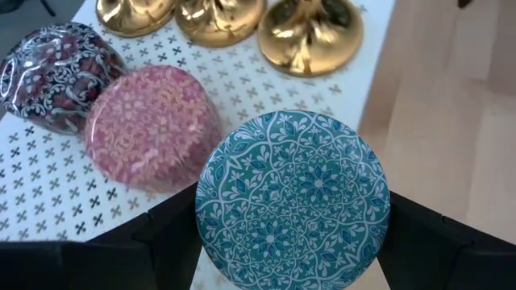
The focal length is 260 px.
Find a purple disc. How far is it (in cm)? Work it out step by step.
Location: (52, 72)
Endpoints: (25, 119), (90, 27)
Apparent size = √((90 - 25)² + (119 - 27)²) = 113 px
Real size ≈ 6.1 cm
Distance from the camera = focal length × real size / apparent size = 260 × 6.1 / 113 = 14.0 cm
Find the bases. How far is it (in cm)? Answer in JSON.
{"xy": [310, 32], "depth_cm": 15.5}
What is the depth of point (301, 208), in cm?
8.1
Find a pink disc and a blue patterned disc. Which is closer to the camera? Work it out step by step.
Pink disc: at (153, 128), depth ≈ 12.0 cm
Blue patterned disc: at (294, 210), depth ≈ 8.1 cm
Comparison: 8.1 < 12.0
Closer: blue patterned disc
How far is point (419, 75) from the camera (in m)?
0.322
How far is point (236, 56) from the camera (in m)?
0.176
